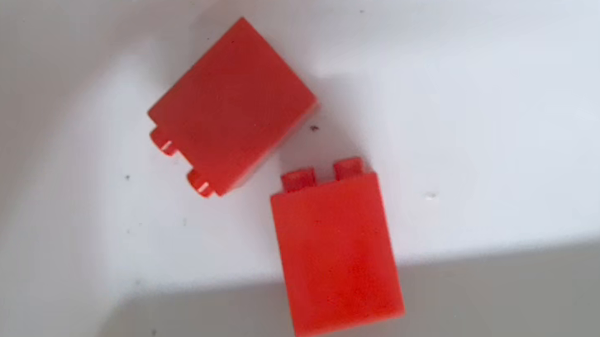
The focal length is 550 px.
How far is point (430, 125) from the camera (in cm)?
19.1
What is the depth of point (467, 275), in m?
0.189
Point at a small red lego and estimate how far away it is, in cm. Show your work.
Pixel: (240, 102)
Edge pixels: (184, 156), (282, 59)
Size in pixels = √((282 - 184)² + (156 - 59)²) = 138 px
Physical size ≈ 3.8 cm
Depth = focal length × physical size / size in pixels = 550 × 3.8 / 138 = 15.1 cm
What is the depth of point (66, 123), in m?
0.163
